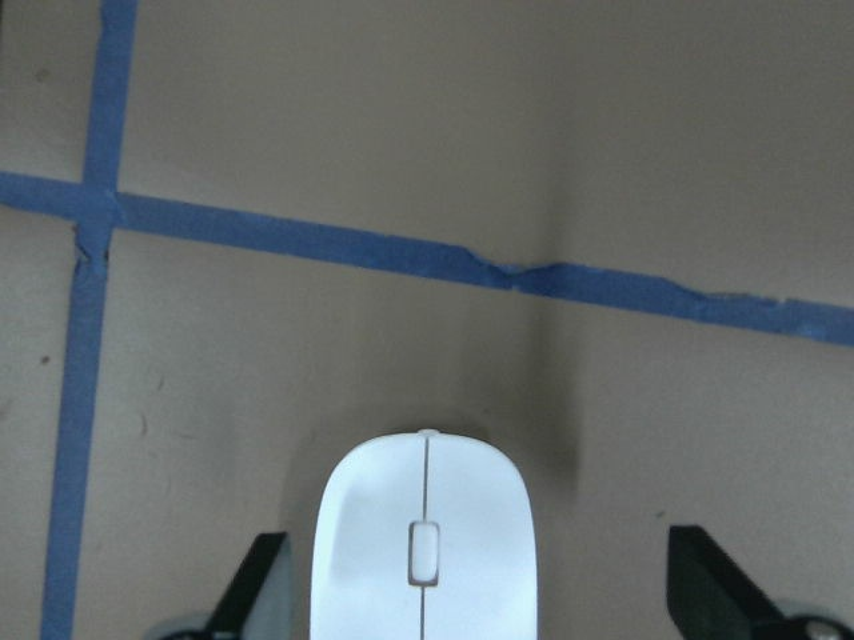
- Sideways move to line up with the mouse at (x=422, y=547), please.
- Roughly 1.4 cm to the left.
